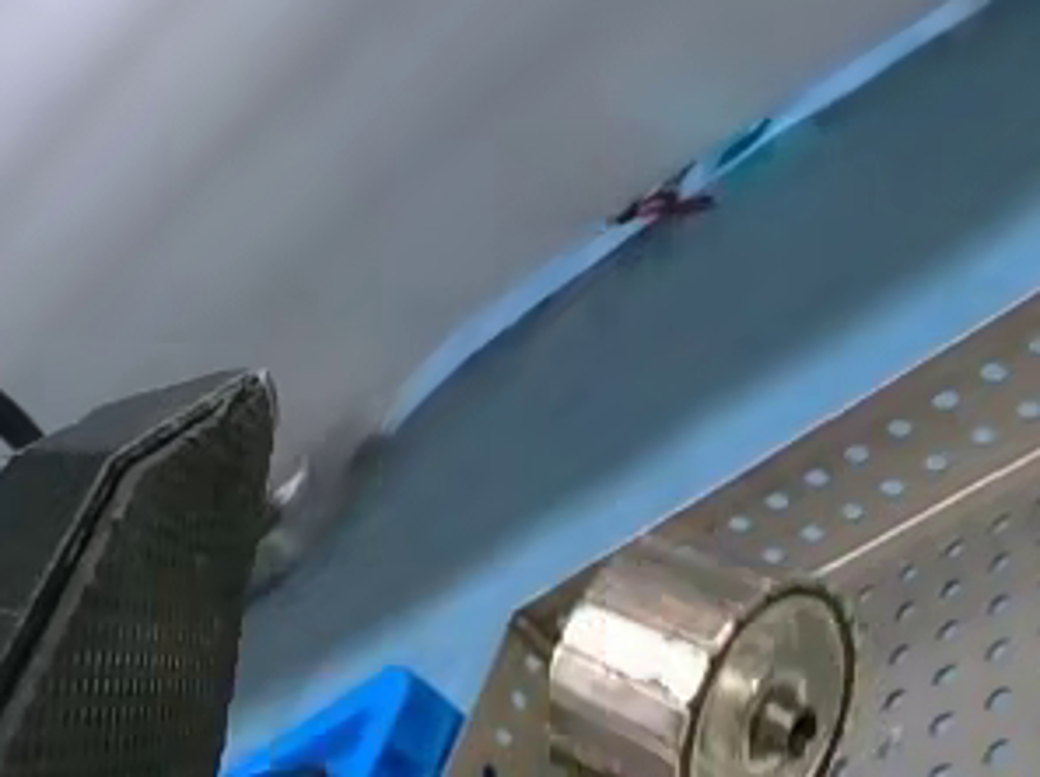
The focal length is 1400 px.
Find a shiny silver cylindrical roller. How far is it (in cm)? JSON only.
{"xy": [702, 680], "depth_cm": 15.7}
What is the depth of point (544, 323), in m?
0.865
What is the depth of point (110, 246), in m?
0.899
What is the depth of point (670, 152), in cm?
79.4
